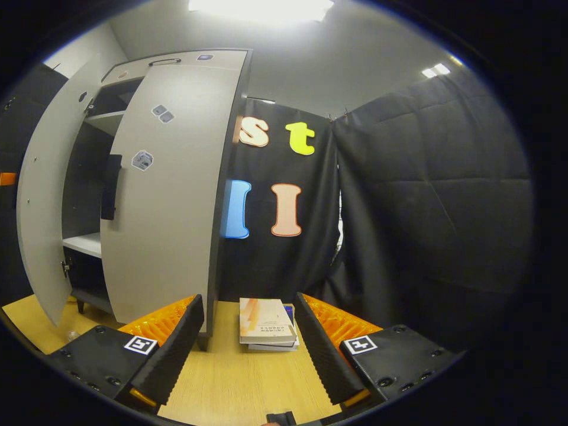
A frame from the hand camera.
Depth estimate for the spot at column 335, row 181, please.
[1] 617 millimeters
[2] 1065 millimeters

[2] 1065 millimeters

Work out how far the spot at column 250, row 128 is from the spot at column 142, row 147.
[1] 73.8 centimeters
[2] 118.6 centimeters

[1] 73.8 centimeters

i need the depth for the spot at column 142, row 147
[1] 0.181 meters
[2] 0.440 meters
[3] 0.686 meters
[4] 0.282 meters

[4] 0.282 meters

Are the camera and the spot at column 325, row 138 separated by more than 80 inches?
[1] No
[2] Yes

[1] No

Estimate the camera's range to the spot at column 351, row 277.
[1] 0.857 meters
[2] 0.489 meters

[1] 0.857 meters

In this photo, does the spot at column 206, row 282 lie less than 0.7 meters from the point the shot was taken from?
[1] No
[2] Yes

[2] Yes

